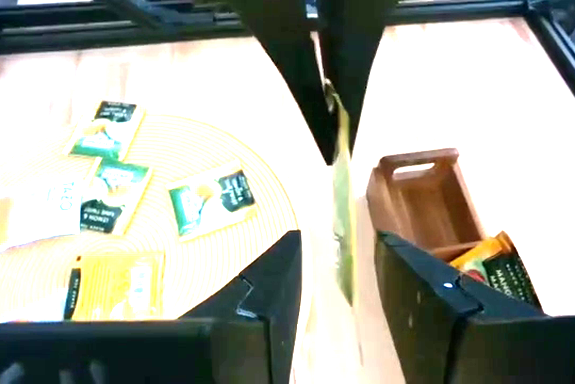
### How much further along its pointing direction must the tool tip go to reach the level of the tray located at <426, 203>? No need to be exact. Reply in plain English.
Roughly 0.22 metres ahead of the tips.

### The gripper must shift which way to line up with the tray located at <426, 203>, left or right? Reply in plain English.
Right!

